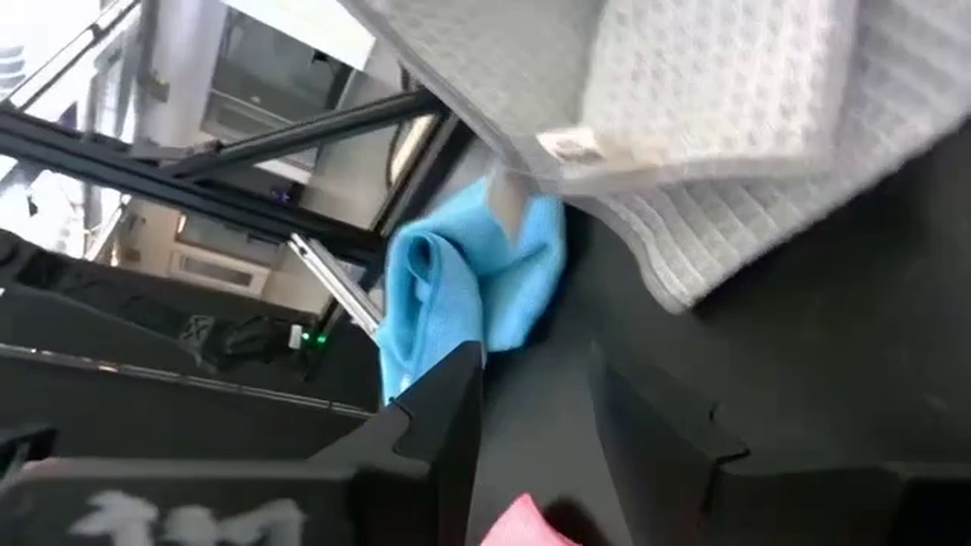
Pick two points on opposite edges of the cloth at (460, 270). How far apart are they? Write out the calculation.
Real size ≈ 9.0 cm
Opposite edges: (435, 211), (494, 351)
Apparent size = sqrt((494 - 435)^2 + (351 - 211)^2) = 152 px
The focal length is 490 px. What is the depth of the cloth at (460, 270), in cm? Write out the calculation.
Distance from the camera = focal length * real size / apparent size = 490 * 9.0 / 152 = 29.0 cm
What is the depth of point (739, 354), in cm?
17.0
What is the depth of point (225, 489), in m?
0.035
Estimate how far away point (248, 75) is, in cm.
458.1
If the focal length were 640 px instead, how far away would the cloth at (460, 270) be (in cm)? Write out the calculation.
Distance from the camera = focal length * real size / apparent size = 640 * 9.0 / 152 = 37.9 cm
